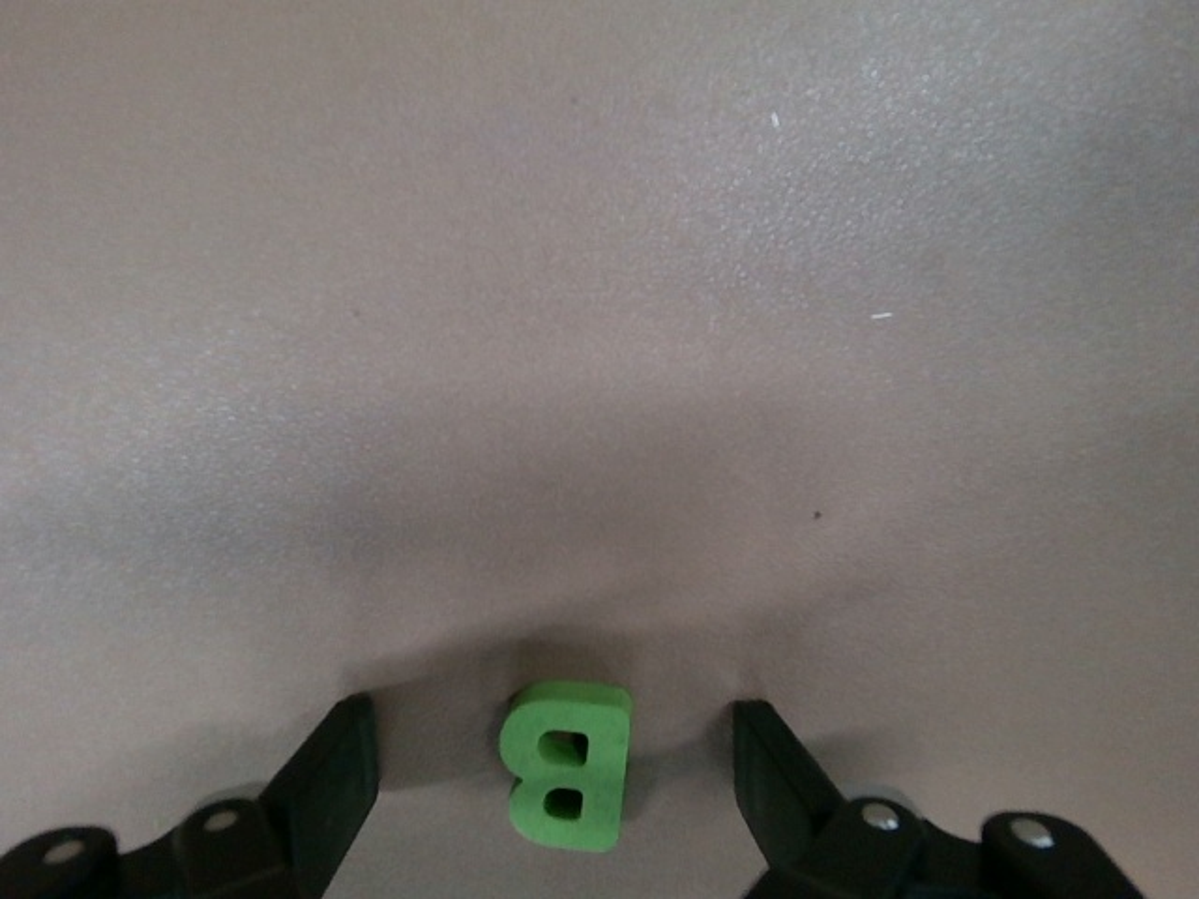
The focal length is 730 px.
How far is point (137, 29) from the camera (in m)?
0.131
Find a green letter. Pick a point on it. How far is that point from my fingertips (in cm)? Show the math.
Where the fingertips would meet: pixel (555, 716), depth: about 16.4 cm
Green letter: pixel (564, 738), depth: about 14.4 cm
Forward = object depth - fingertip depth = 14.4 - 16.4 = -2.0 cm
Right of the fingertips: about 0.3 cm
Down from the fingertips: about -0.3 cm
Distance = sqrt(forward^2 + right^2 + down^2) = sqrt((-2.0)^2 + 0.3^2 + (-0.3)^2) = 2.0 cm
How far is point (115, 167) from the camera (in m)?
0.135
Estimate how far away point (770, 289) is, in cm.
13.2
